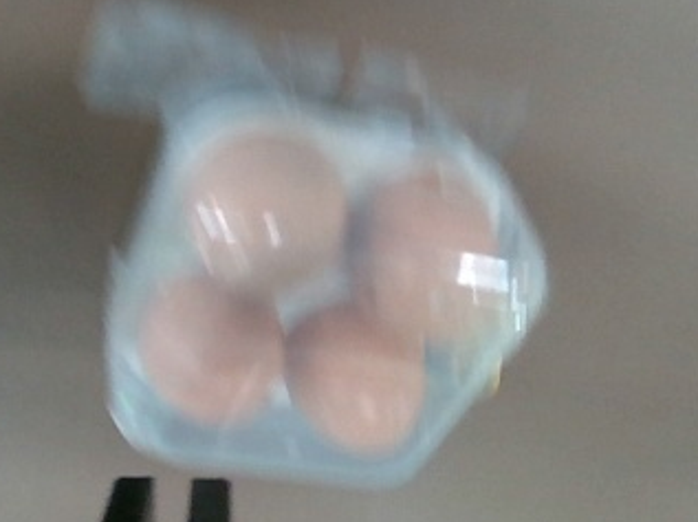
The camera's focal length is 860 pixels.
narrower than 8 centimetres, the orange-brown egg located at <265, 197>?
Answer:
yes
